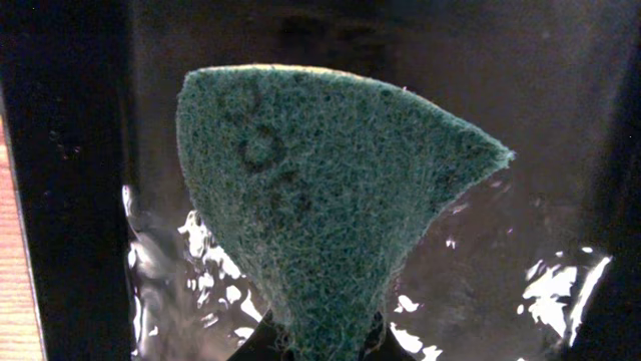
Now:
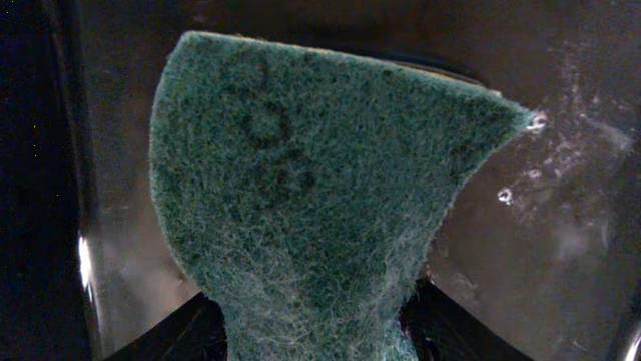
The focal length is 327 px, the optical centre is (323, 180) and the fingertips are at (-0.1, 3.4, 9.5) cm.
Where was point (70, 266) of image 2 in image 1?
[122, 277]
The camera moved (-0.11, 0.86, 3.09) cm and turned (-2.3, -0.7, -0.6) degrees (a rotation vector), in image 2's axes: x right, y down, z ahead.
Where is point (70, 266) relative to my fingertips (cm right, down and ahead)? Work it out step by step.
In image 1: (122, 277)
Lens distortion: small
With the camera's turn undone = (122, 277) rotated by (2.3, 0.7, 0.6) degrees = (129, 260)
Shift in x = 129 − 70 = 59 px
Pixels from centre = 129 − 323 = -194 px
Depth = (focal length × move right − pixels from centre × move ahead) ÷ shift = (327 × (-0.11) − (-194) × 3.09) ÷ 59 = (-35.97 − (-599.46)) ÷ 59 = 563.49 ÷ 59 = 9.6 cm
Right of the camera = (x − centre x) × depth ÷ focal length = (70 − 323) × 9.6 ÷ 327 = -7.4 cm
Down from the camera = (y − centre y) × depth ÷ focal length = (266 − 180) × 9.6 ÷ 327 = 2.5 cm
Offset = (right, down, depth) − fingertips = (-7.4, 2.5, 9.6) − (-0.1, 3.4, 9.5) = (-7.3, -0.9, 0.1) cm
Is that point where the fingertips would close? no
